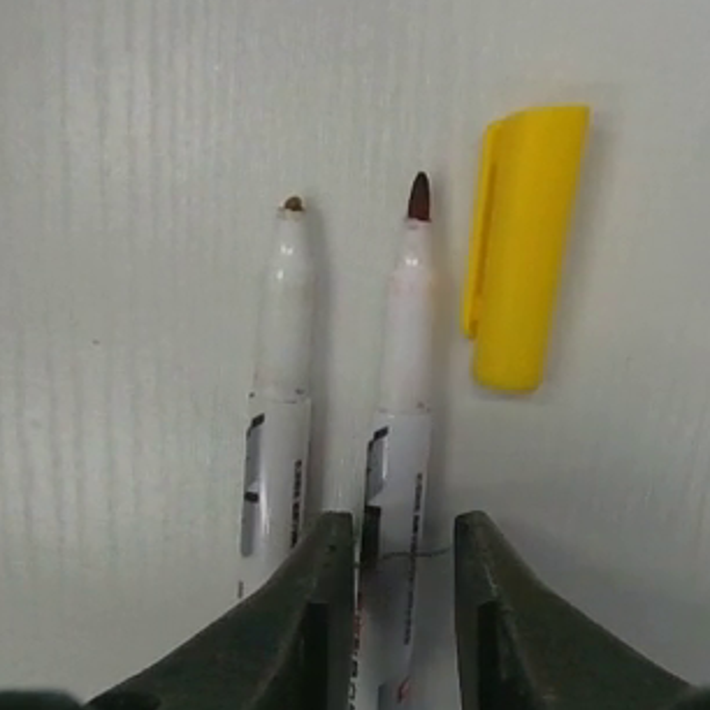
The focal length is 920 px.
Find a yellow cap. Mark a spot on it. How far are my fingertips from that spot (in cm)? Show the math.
Where the fingertips would meet: at (402, 531), depth ≈ 15.0 cm
Yellow cap: at (537, 145), depth ≈ 12.6 cm
Ahead = object depth − fingertip depth = 12.6 − 15.0 = -2.4 cm
Right of the fingertips ≈ 1.9 cm
Down from the fingertips ≈ -5.6 cm
Total distance = √(ahead² + right² + down²) = √((-2.4)² + 1.9² + (-5.6)²) = 6.4 cm
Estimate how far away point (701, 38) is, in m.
0.127
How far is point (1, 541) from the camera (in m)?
0.162
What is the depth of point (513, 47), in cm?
13.0
